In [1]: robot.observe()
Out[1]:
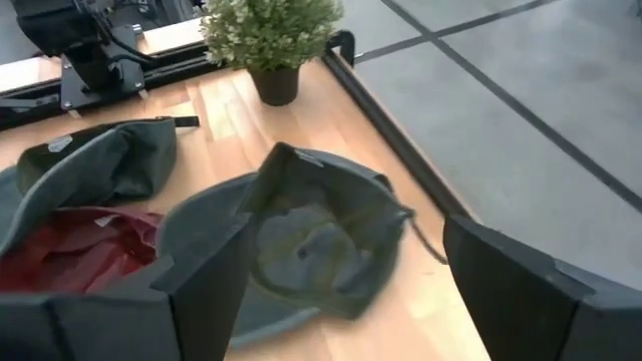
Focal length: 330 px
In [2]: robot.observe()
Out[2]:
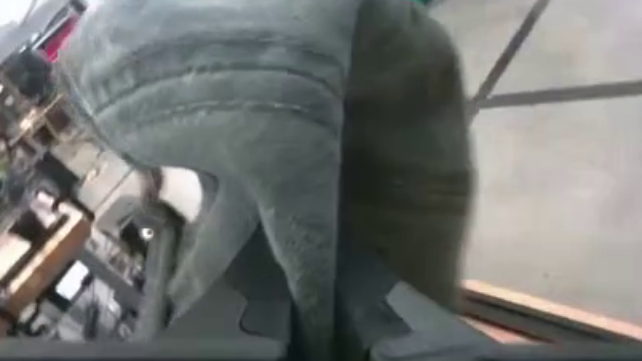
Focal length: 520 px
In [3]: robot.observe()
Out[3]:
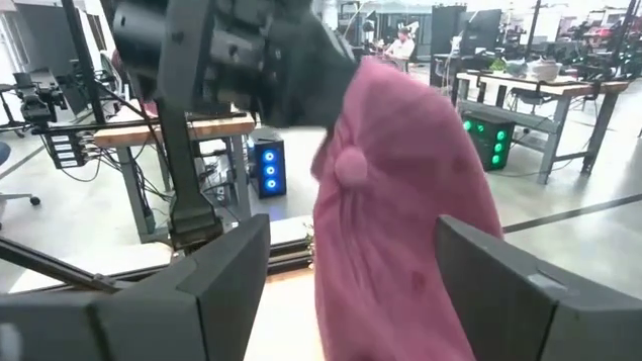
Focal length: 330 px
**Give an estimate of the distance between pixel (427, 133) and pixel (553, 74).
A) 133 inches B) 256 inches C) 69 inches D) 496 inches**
A

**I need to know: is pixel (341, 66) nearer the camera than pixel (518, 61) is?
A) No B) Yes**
B

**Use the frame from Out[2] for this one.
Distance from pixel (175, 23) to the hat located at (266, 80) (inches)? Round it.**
1 inch

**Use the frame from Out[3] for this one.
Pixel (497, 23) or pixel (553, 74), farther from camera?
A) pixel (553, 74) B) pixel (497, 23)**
B

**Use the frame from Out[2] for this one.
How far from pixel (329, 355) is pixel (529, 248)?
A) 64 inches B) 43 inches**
A

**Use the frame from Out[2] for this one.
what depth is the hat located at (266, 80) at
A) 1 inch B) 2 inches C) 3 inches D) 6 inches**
C

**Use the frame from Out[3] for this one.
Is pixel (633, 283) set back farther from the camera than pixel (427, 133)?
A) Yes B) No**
A

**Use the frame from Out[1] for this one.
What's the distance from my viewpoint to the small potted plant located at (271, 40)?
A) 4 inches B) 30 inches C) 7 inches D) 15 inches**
D

